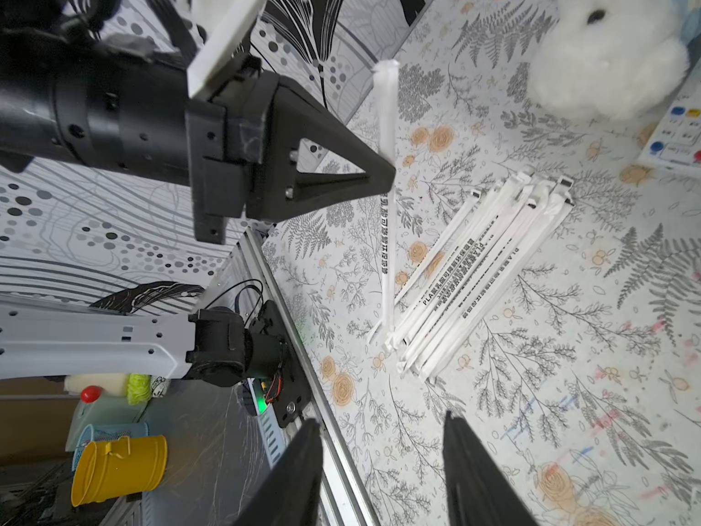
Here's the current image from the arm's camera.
| EE-frame vertical error the soft toy (centimeters; use signs: + is down) | -11.3 |
| the soft toy lateral offset (centimeters; use signs: + is right) | 18.6 |
| fingertip plane to the soft toy (centimeters) | 23.4 |
